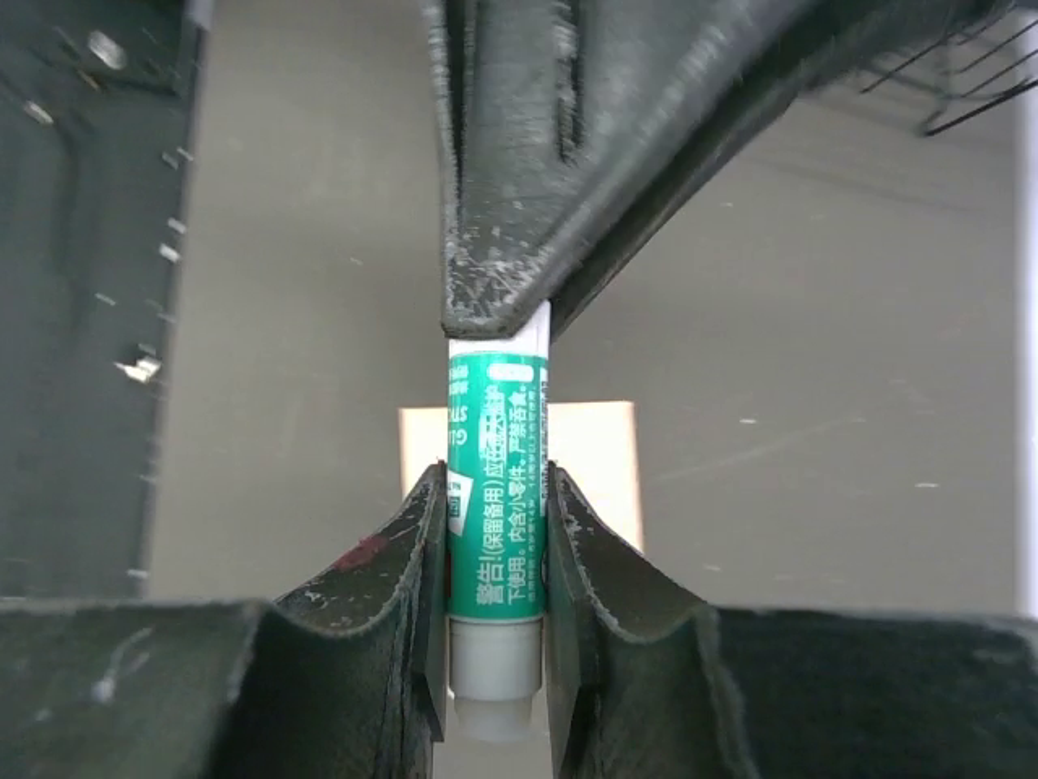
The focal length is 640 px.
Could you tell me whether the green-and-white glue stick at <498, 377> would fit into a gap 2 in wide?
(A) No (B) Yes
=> (B)
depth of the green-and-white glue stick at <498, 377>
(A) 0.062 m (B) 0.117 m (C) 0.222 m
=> (B)
